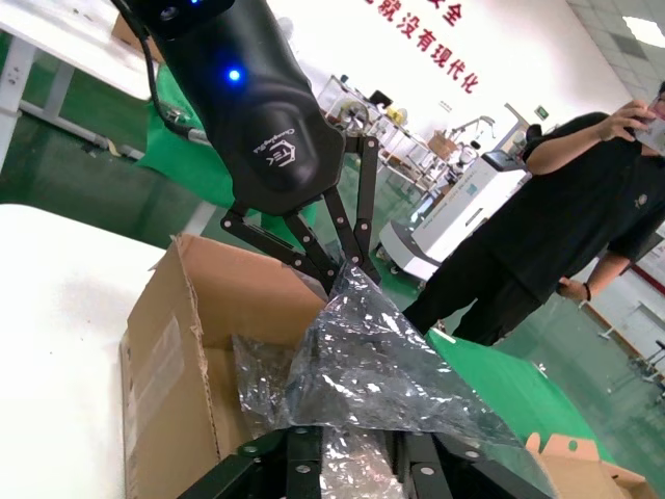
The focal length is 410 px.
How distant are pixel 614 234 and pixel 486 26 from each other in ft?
19.36

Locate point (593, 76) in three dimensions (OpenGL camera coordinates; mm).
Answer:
(4491, 3049, -6980)

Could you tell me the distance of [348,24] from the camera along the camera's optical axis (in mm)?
5611

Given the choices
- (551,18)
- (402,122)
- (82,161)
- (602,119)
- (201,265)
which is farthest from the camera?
(551,18)

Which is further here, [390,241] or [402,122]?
[402,122]

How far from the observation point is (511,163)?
295.3 cm

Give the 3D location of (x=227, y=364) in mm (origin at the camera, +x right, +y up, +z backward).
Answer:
(-140, -146, -529)

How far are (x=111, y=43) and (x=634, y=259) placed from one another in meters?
2.04

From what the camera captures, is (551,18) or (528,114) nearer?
(551,18)

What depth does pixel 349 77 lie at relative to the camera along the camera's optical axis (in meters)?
5.97

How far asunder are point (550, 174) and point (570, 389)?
3.29 meters

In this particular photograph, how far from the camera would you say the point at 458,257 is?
5.683 feet

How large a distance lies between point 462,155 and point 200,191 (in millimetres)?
5721

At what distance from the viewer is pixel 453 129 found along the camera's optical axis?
6814 millimetres

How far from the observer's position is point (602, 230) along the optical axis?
145.3cm

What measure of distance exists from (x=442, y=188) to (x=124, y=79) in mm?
5491

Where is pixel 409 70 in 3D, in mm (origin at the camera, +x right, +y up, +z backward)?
(1141, 2767, -6161)

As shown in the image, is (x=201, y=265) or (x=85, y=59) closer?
(x=201, y=265)

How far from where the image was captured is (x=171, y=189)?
2224 millimetres

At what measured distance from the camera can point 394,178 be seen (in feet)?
20.30

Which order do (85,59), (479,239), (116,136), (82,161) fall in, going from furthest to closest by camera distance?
1. (116,136)
2. (82,161)
3. (479,239)
4. (85,59)

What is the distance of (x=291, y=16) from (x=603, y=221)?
17.033 feet

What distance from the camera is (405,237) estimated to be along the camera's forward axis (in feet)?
10.47
